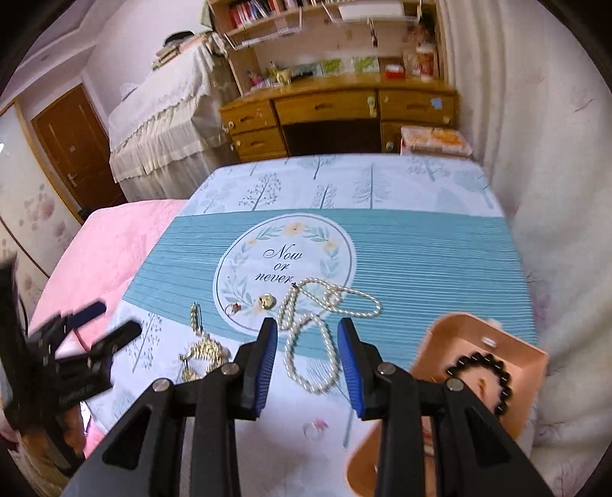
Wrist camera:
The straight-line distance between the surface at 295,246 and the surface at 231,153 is 1.254 m.
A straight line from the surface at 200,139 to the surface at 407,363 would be 1.412 m long.
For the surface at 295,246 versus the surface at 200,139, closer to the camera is the surface at 295,246.
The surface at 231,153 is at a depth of 1.294 m.
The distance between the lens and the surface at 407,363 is 0.201 m.
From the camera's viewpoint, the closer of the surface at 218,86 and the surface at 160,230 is the surface at 160,230.
